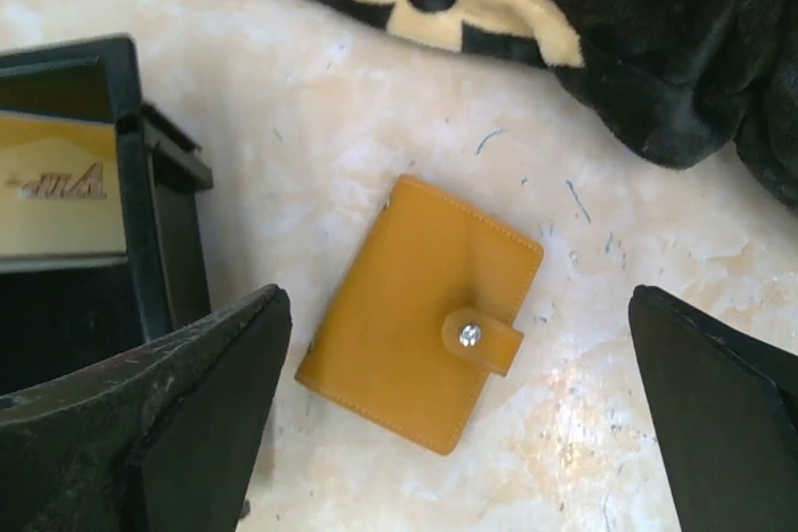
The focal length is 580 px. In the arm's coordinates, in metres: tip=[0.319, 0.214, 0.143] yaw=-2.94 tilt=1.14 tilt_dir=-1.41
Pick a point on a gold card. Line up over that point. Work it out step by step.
Gold card: pixel (24, 166)
Spot straight below the gripper: (445, 326)
Gap right in the picture ≈ -0.161 m
Gap up in the picture ≈ 0.055 m
Picture right, in the arm's axes = (cos(yaw), sin(yaw)) = (cos(-2.94), sin(-2.94)) = (-0.980, -0.200)
Picture up, in the arm's axes = (-sin(yaw), cos(yaw)) = (0.200, -0.980)
Move = gap right × picture right + gap up × picture up = -0.161 × (-0.980, -0.200) + 0.055 × (0.200, -0.980) = (0.169, -0.022) m
Target = tip + move = (0.319, 0.214) + (0.169, -0.022) = (0.488, 0.192) m
Distance to move = √(0.169² + (-0.022)²) = 0.170 m
Already lined up (within 0.02 m)? 0.170 ≥ 0.02, so no
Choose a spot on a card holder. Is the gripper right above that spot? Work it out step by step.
Card holder: pixel (416, 335)
Spot straight below the gripper: (445, 326)
Gap right in the picture ≈ -0.012 m
Gap up in the picture ≈ -0.004 m
Picture right, in the arm's axes = (cos(yaw), sin(yaw)) = (cos(-2.94), sin(-2.94)) = (-0.980, -0.200)
Picture up, in the arm's axes = (-sin(yaw), cos(yaw)) = (0.200, -0.980)
Move = gap right × picture right + gap up × picture up = -0.012 × (-0.980, -0.200) + (-0.004) × (0.200, -0.980) = (0.011, 0.006) m
Target = tip + move = (0.319, 0.214) + (0.011, 0.006) = (0.330, 0.220) m
Distance to move = √(0.011² + 0.006²) = 0.013 m
Lined up (within 0.02 m)? 0.013 < 0.02, so yes
